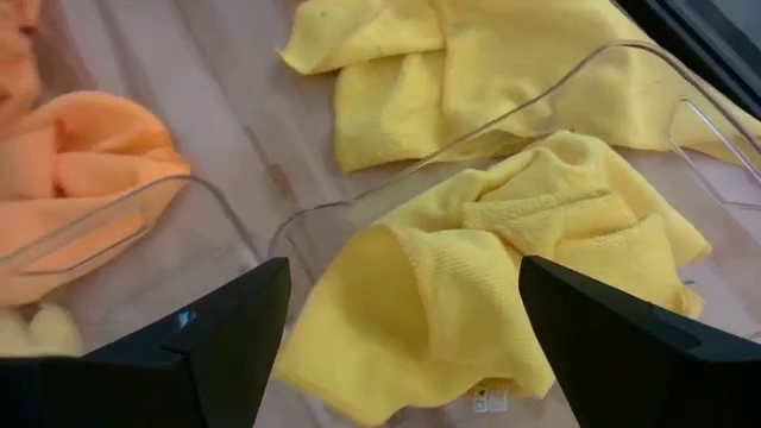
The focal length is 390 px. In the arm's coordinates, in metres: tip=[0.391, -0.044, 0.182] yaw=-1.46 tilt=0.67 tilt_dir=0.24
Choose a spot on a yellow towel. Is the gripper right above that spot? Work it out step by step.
Yellow towel: pixel (413, 328)
Going straight down, the gripper lands at: (417, 301)
Offset right in the image: about -0.003 m
Offset up in the image: about -0.012 m
Image right, in the arm's axes = (cos(yaw), sin(yaw)) = (cos(-1.46), sin(-1.46)) = (0.111, -0.994)
Image up, in the arm's axes = (-sin(yaw), cos(yaw)) = (0.994, 0.111)
Move = offset right * image right + offset up * image up = -0.003 * (0.111, -0.994) + (-0.012) * (0.994, 0.111) = (-0.012, 0.002) m
Target = tip + move = (0.391, -0.044) + (-0.012, 0.002) = (0.379, -0.042) m
Distance to move = sqrt((-0.012)^2 + 0.002^2) = 0.012 m
Lined up (within 0.02 m)? 0.012 < 0.02, so yes
